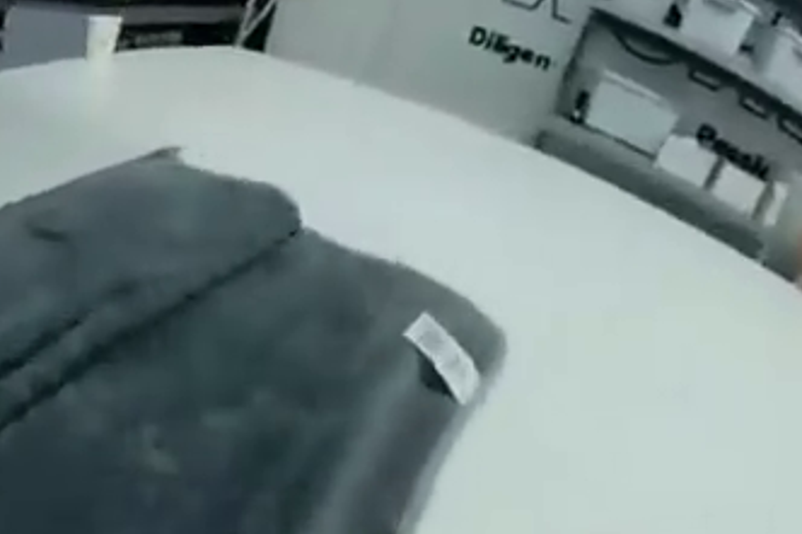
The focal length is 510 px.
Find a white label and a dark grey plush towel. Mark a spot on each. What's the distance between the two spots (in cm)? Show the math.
White label: at (426, 334), depth ≈ 29.3 cm
Dark grey plush towel: at (131, 392), depth ≈ 20.0 cm
Gap in the image plane ≈ 13.5 cm
Depth gap = 29.3 − 20.0 = 9.3 cm
Distance = √(gap in the image plane² + depth gap²) = √(13.5² + 9.3²) = 16.4 cm
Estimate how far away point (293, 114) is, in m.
0.676
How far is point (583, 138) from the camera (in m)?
2.058
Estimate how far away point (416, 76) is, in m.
2.565
